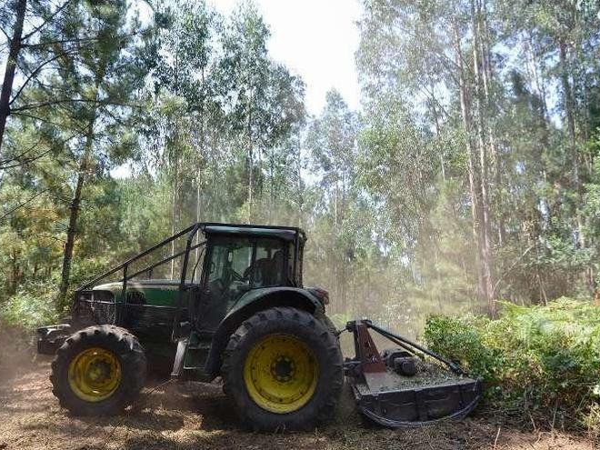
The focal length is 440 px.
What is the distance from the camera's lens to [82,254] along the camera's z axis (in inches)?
643

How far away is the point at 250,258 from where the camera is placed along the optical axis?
16.2ft

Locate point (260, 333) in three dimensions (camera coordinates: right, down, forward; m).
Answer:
(-0.39, 1.05, 4.27)

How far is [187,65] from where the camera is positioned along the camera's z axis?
18847 mm

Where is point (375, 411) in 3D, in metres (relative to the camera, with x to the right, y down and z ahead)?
(0.72, 1.79, 4.28)

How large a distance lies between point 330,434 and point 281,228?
85.3 inches

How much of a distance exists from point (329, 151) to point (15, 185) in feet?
76.9

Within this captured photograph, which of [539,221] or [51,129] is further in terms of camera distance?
[539,221]

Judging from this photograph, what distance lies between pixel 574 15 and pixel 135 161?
19.8 m

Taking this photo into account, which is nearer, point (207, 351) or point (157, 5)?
point (207, 351)

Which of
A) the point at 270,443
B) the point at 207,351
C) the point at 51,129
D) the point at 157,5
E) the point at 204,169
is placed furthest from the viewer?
the point at 204,169

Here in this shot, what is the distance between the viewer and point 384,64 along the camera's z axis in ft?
68.3

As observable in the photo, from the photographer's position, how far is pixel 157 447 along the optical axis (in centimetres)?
376

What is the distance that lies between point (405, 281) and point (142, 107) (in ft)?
87.0

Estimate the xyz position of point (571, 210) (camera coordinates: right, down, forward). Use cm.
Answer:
(1201, -65, 2022)

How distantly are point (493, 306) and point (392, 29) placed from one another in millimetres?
12366

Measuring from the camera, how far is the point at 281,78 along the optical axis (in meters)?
23.4

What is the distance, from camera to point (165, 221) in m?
21.8

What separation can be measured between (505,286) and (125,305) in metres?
16.7

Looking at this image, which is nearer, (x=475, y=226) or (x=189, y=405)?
(x=189, y=405)

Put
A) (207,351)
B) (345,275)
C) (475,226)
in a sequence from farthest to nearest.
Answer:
(345,275)
(475,226)
(207,351)

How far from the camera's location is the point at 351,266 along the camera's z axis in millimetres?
35199

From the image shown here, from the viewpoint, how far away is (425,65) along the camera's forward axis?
19755mm
